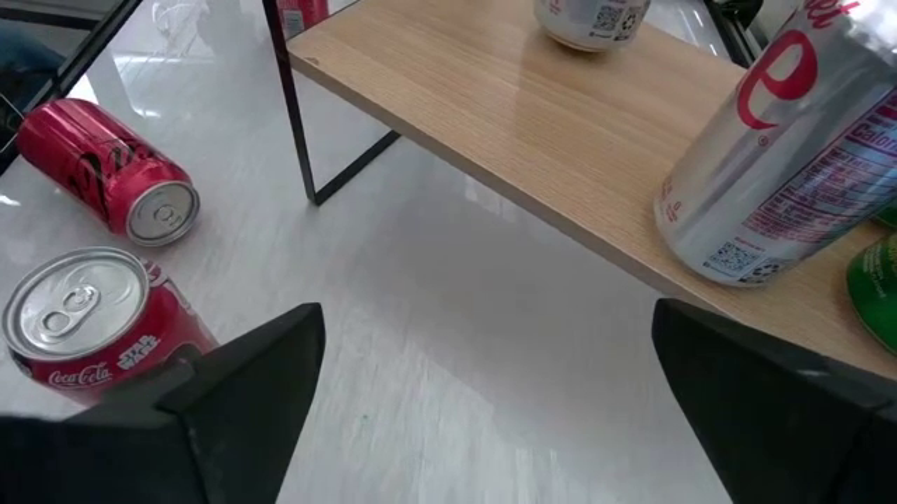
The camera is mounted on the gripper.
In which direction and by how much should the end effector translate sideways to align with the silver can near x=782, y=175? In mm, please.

102 millimeters to the right

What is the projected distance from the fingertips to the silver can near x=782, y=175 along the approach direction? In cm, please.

5.7 centimeters

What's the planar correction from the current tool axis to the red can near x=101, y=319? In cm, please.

15.8 centimeters to the left, 3.8 centimeters down

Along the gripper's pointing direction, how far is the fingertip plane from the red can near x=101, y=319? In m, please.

0.074 meters

